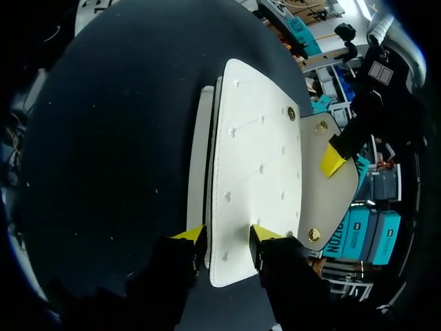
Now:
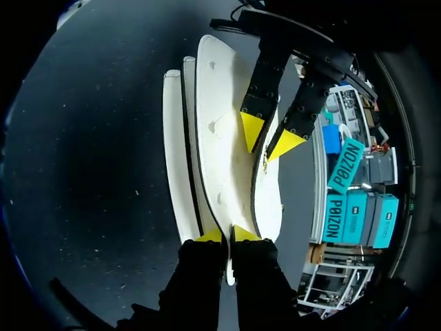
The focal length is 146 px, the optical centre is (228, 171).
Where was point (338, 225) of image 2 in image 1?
[339, 240]
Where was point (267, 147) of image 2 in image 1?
moved
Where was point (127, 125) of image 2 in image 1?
[153, 131]
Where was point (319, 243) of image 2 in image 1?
[319, 257]
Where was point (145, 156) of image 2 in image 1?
[166, 159]
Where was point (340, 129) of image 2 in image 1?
hidden
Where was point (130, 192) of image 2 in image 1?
[150, 191]
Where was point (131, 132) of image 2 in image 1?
[156, 138]
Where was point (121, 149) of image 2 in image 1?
[146, 151]
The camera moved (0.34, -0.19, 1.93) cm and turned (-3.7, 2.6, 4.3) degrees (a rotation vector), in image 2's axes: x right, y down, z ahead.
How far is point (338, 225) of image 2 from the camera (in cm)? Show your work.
Match in image 1: (339, 240)
Lens distortion: too large to triangulate
Depth by eye: about 73.1 cm
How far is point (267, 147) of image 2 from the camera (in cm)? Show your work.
Match in image 1: it moved, so can't triangulate
Depth by eye: about 13.2 cm
